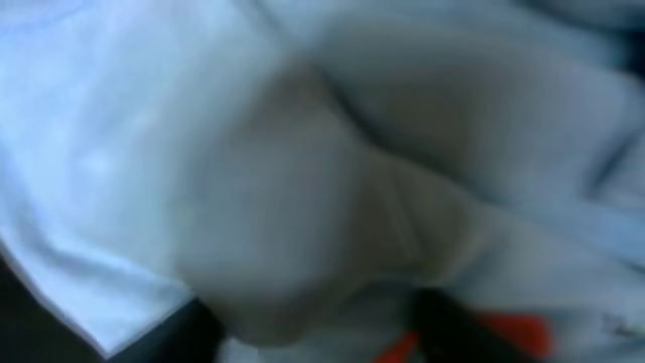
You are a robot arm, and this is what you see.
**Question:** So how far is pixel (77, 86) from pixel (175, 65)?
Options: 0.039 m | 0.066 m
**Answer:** 0.039 m

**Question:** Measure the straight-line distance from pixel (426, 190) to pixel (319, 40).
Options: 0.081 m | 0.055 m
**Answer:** 0.055 m

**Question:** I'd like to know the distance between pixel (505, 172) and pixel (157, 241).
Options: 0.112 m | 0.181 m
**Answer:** 0.112 m

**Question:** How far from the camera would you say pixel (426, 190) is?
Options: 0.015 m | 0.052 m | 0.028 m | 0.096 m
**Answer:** 0.096 m

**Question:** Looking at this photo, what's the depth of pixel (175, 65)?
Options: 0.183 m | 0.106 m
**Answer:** 0.106 m

